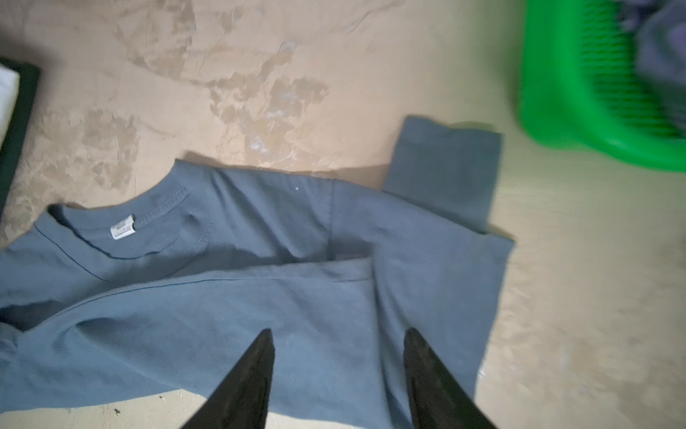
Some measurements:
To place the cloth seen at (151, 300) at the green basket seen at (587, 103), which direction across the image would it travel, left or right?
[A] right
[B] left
A
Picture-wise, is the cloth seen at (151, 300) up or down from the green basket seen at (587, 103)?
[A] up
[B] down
B
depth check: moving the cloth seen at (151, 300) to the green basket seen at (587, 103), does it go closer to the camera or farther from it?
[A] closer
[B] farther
A
